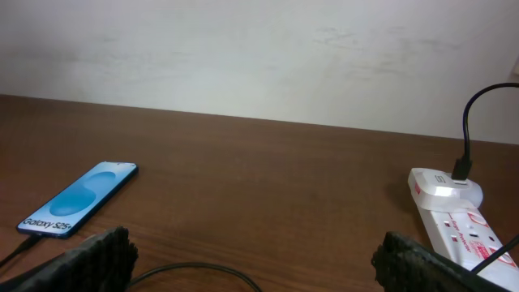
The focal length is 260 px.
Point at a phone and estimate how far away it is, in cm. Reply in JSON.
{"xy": [66, 212], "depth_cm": 34.7}
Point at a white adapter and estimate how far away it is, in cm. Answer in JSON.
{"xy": [448, 198], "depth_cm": 31.9}
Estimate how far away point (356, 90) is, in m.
0.57
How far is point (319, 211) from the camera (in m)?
0.36
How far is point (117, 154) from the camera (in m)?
0.50
